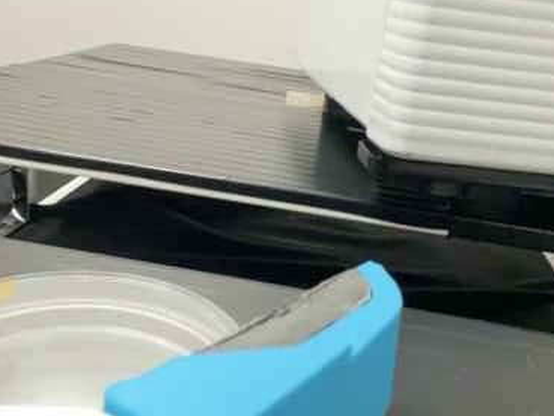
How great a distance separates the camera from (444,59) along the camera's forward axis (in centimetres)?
29.7

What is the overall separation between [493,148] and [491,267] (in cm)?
45.2

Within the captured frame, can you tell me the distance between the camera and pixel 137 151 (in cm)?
42.9

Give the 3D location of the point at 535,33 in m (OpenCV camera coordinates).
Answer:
(0.112, -0.076, 0.293)

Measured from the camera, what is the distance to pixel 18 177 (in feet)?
2.30

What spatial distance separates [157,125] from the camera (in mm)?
509

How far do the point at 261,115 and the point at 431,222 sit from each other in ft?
0.84

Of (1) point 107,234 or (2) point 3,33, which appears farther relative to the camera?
(2) point 3,33

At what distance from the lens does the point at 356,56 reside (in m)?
0.39

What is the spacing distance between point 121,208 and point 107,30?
531 mm

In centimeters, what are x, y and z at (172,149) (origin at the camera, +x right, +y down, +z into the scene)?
(-6.8, -3.8, 44.4)

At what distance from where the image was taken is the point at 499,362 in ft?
0.72

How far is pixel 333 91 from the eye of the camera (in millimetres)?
464

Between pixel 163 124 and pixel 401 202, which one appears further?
pixel 163 124

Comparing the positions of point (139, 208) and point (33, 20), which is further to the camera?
point (33, 20)

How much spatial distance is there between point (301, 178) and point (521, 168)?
0.465 feet

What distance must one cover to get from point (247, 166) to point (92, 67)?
40.1 centimetres

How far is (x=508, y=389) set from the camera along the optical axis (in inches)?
8.09

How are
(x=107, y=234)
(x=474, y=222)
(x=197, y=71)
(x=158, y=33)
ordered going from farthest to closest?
(x=158, y=33)
(x=197, y=71)
(x=107, y=234)
(x=474, y=222)

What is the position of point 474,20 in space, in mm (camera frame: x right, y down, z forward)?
(85, -81, 291)

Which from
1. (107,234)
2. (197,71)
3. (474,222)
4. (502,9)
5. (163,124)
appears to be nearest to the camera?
(502,9)

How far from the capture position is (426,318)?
0.796ft

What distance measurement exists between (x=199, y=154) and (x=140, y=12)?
774 mm
